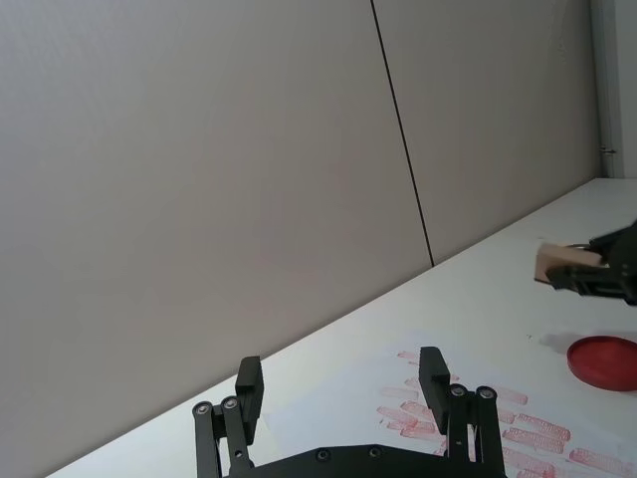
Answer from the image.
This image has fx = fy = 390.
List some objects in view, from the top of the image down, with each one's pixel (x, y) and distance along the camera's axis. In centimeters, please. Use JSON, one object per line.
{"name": "red round dish", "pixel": [606, 362], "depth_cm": 33.0}
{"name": "white paper sheet", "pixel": [380, 400], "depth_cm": 37.7}

